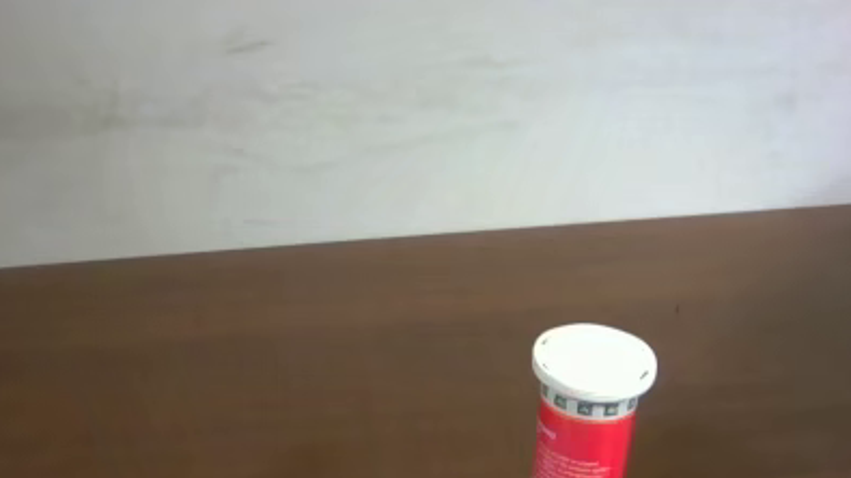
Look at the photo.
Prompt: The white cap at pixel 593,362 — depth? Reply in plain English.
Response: Close to 7.9 inches.

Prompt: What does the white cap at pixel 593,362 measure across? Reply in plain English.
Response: Somewhere near 1.4 inches.

